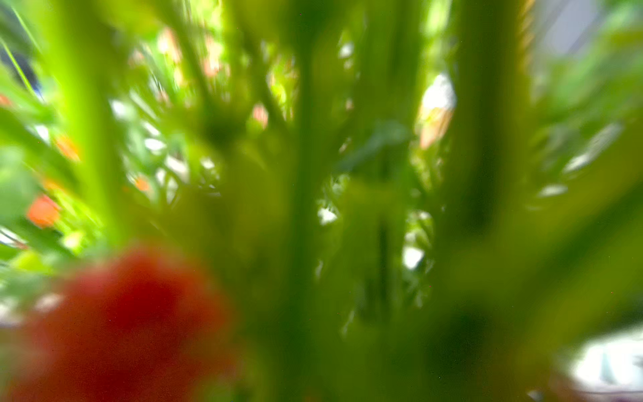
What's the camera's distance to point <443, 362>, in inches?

3

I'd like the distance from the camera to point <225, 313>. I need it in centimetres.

7

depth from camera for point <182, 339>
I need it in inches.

3

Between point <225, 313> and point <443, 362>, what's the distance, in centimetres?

7

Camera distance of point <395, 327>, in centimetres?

8

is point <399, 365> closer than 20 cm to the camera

Yes

